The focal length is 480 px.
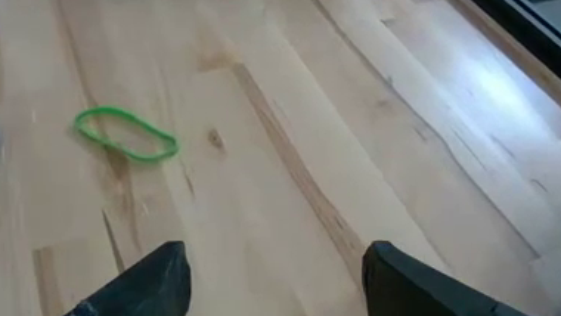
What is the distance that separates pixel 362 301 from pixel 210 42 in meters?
0.24

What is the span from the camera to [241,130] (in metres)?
0.33

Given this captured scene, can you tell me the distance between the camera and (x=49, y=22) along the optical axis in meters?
0.39

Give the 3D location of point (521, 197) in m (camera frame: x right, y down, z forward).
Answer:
(0.153, 0.025, 0.318)

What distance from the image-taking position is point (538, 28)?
1.342 feet

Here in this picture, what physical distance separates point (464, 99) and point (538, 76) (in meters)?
0.07

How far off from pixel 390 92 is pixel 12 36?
30.2 cm

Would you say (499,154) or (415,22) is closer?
(499,154)

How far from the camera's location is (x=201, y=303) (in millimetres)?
251

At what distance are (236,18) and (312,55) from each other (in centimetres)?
7.5

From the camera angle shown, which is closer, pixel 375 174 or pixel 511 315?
pixel 511 315

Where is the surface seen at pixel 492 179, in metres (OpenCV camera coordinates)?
(0.137, 0.014, 0.325)

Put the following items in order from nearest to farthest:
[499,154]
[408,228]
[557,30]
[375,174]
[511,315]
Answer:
[511,315] < [408,228] < [375,174] < [499,154] < [557,30]

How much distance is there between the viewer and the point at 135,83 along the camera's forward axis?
0.35 meters

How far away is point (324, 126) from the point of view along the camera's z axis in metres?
0.34

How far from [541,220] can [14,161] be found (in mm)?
335

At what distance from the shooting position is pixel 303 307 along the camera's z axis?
25.5 cm

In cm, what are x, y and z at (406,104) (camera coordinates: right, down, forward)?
(9.1, -3.9, 36.3)

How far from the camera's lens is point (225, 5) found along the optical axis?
422 mm

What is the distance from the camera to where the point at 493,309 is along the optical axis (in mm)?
76

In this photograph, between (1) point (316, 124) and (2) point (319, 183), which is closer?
(2) point (319, 183)

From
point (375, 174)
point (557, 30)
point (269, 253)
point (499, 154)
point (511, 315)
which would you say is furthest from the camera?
point (557, 30)

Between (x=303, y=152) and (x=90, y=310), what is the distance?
0.859 feet
